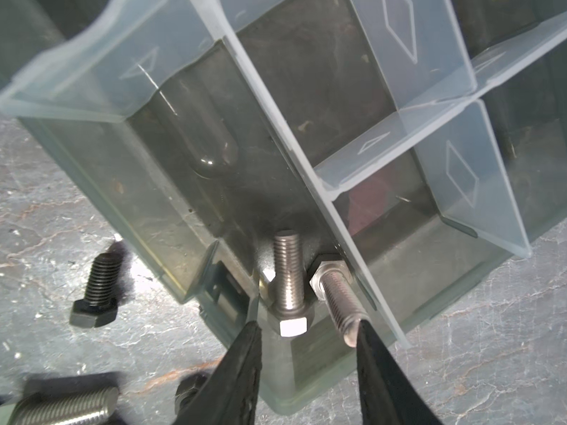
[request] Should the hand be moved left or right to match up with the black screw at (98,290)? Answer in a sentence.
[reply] To center on the black screw at (98,290), the arm must translate left.
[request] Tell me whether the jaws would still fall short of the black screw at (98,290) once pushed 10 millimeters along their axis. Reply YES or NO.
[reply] YES
